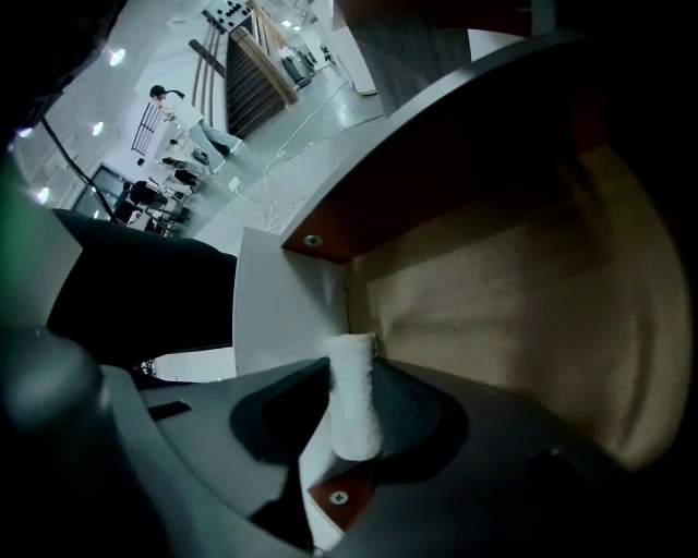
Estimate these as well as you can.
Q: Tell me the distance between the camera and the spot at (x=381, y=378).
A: That's 93 mm.
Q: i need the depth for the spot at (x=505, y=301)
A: Roughly 64 mm.
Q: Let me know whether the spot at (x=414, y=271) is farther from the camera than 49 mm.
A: yes
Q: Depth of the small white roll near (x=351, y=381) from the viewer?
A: Looks like 110 mm.
